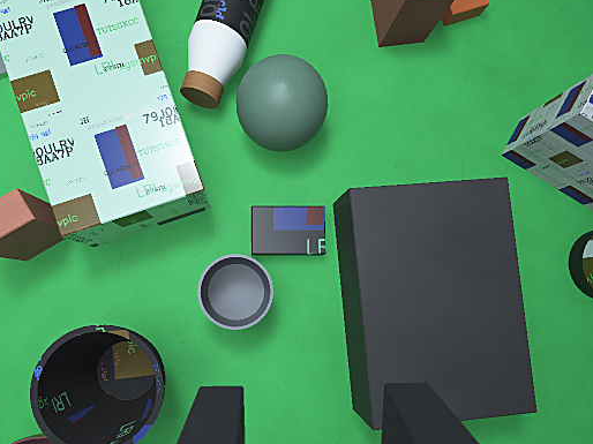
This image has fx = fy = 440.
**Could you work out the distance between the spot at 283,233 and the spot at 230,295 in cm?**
6.3 cm

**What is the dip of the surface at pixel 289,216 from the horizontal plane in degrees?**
0 degrees

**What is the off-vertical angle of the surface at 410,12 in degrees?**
0 degrees

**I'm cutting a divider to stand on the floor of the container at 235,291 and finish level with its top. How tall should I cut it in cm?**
4.1 cm

